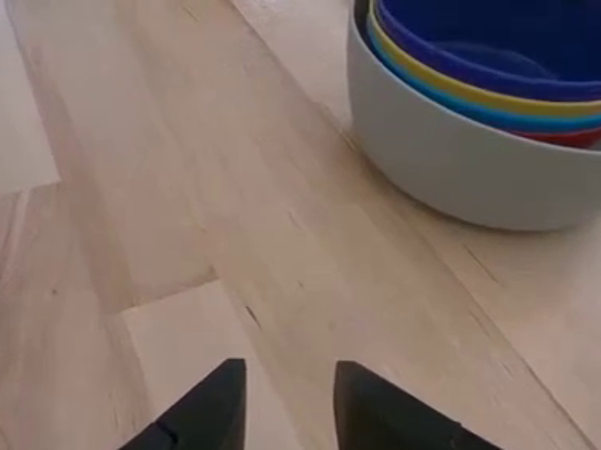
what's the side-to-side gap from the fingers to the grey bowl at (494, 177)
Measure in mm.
Right by 87 mm

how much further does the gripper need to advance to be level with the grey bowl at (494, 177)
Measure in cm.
12 cm

